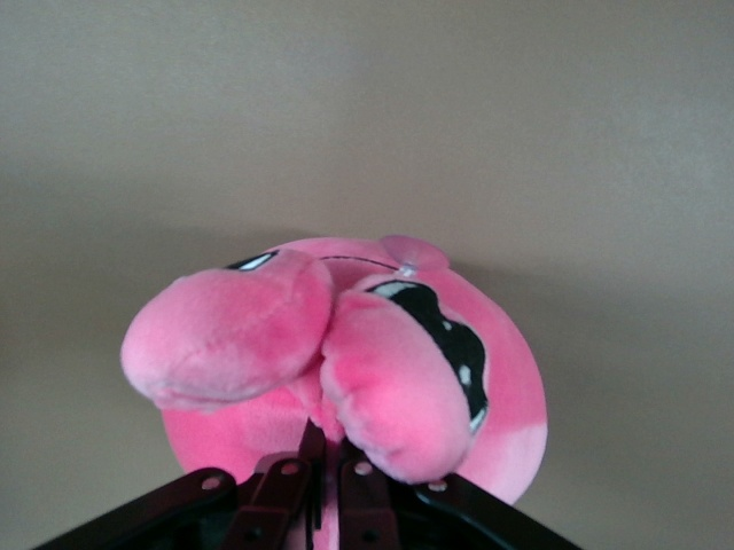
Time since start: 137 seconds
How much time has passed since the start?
137 seconds have passed since the start.

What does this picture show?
A pink plush toy with black-and-white eye patches is in front of a black gripper, against a plain greyish-beige background.

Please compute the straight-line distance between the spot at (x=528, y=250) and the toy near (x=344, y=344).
174 millimetres.

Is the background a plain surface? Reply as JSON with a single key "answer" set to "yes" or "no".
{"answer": "yes"}

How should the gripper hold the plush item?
Close on it gently, since it is soft and will squash under light pressure.

